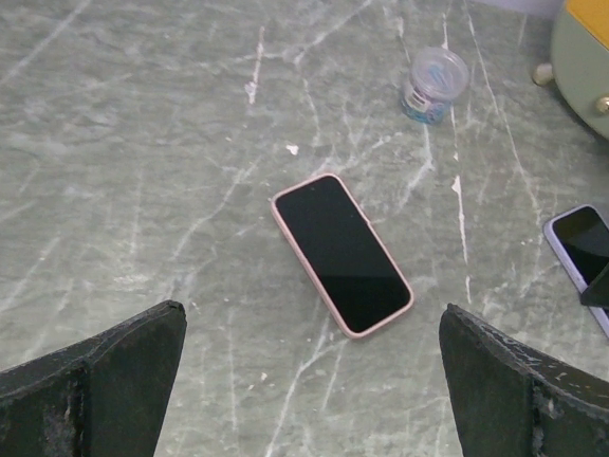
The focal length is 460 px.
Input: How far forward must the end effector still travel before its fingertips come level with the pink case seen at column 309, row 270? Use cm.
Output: 16.6 centimeters
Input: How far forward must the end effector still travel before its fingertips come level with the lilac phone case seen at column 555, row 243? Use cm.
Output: 23.9 centimeters
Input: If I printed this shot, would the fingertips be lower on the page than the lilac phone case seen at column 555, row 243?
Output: yes
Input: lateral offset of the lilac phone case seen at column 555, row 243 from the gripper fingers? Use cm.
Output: 24.6 centimeters to the right
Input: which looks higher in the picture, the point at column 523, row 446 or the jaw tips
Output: the jaw tips
